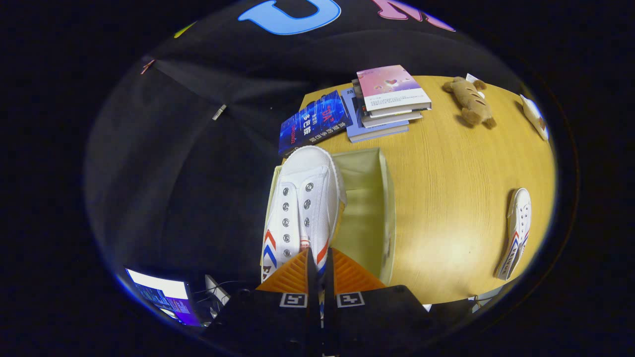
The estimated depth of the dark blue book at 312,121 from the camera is 47.9 cm.
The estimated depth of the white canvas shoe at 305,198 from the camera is 14.9 cm.
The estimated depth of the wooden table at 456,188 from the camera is 26.9 cm.
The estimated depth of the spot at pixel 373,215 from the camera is 34.4 cm.
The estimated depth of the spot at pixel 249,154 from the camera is 82.2 cm.
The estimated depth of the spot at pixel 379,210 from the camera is 34.1 cm.
